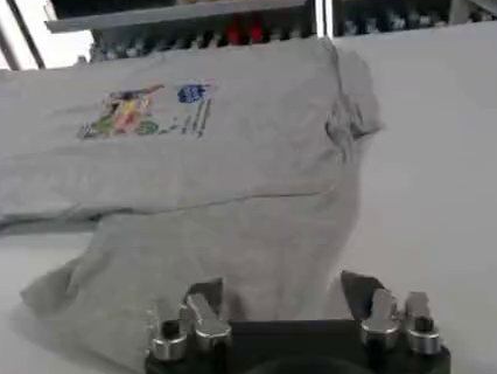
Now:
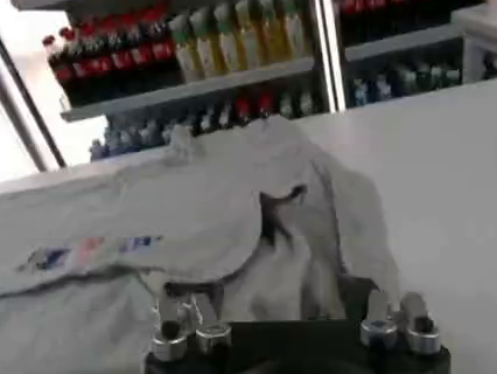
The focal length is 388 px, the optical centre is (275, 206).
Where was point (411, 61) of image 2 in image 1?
[402, 7]
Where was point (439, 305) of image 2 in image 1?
[363, 181]
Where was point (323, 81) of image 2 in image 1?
[314, 20]
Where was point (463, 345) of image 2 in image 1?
[373, 205]
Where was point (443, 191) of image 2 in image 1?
[390, 108]
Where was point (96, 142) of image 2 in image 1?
[81, 57]
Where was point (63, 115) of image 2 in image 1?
[48, 24]
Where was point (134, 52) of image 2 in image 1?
out of view
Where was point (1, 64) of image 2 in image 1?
out of view
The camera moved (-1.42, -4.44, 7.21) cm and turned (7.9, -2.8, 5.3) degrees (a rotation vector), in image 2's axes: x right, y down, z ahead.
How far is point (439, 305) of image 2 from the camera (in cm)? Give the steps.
Match in image 1: (363, 181)
Lens distortion: small
With the camera's turn undone = (363, 181) rotated by (-7.9, 2.8, -5.3) degrees = (383, 226)
Disparity in y = 226 - 305 = -79 px
Pixels from centre = 226 - 206 = 20 px
Depth = (focal length * move down - pixels from centre * move ahead) / disparity = (388 * (-4.44) - 20 * 7.21) / (-79) = (-1722.72 - 144.2) / (-79) = -1866.92 / (-79) = 23.6 cm
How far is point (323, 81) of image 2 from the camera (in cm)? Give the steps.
Match in image 1: (314, 20)
Lens distortion: small
With the camera's turn undone = (314, 20) rotated by (-7.9, 2.8, -5.3) degrees = (316, 78)
Disparity in x = 316 - 323 = -7 px, too small to triangulate
Depth by eye ~ 115.6 cm
